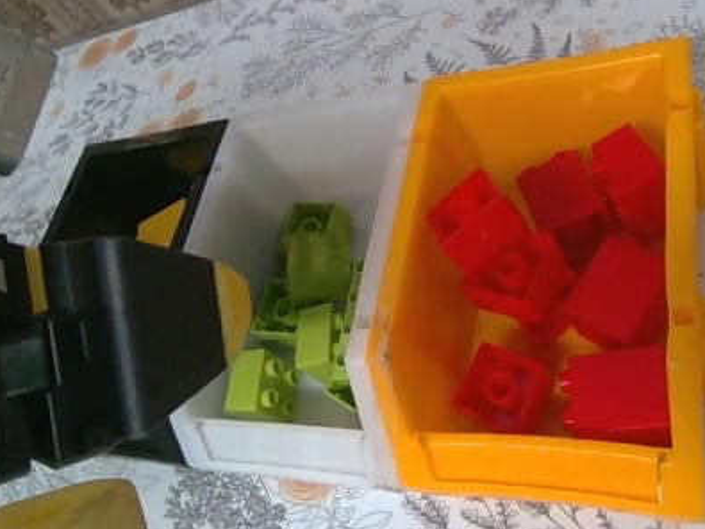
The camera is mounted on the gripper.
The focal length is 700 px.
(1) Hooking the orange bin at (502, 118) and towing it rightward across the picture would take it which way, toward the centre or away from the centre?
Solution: Away from the centre.
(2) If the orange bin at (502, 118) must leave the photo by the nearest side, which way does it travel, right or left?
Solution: Right.
